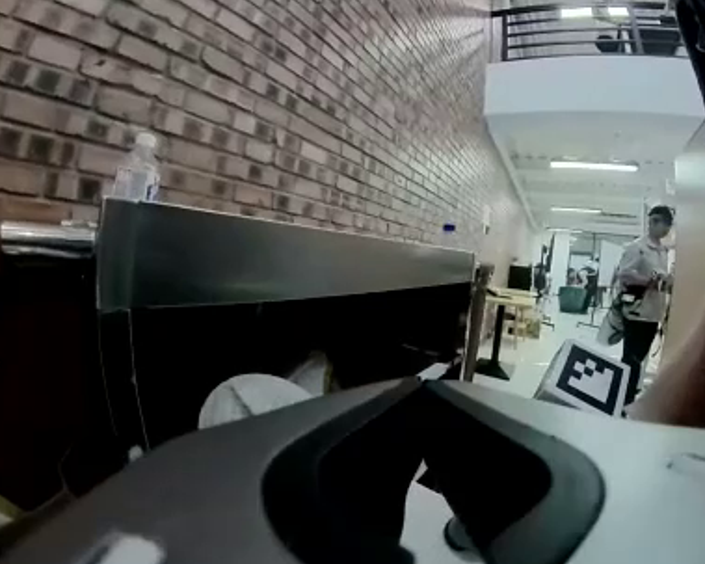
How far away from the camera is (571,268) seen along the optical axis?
12.950ft

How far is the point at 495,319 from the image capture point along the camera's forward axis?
309.3cm

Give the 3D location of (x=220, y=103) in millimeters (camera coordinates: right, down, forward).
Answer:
(-345, -422, 606)

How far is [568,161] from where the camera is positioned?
2.666 m

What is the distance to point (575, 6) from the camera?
150.7 cm

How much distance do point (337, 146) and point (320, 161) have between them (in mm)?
102

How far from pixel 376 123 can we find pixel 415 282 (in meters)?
0.875

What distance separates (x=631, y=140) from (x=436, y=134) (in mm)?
2375

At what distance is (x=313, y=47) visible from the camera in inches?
29.34

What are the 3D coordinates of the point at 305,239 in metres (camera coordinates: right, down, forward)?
(-0.050, -0.045, 0.302)

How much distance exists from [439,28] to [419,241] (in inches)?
54.96

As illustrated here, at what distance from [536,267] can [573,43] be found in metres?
3.657

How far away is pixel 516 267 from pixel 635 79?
10.723ft

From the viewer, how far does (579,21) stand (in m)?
1.562

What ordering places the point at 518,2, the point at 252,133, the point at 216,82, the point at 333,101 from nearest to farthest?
the point at 216,82 → the point at 252,133 → the point at 333,101 → the point at 518,2

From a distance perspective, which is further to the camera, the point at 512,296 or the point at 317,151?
the point at 512,296

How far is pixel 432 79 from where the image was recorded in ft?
4.416

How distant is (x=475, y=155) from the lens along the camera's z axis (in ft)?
6.922

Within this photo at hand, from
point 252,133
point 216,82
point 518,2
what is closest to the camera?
point 216,82

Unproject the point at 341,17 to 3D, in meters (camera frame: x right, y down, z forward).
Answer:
(-0.094, -0.949, 0.782)

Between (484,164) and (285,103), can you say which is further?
(484,164)

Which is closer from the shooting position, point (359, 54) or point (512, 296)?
point (359, 54)

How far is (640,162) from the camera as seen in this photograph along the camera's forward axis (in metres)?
2.099
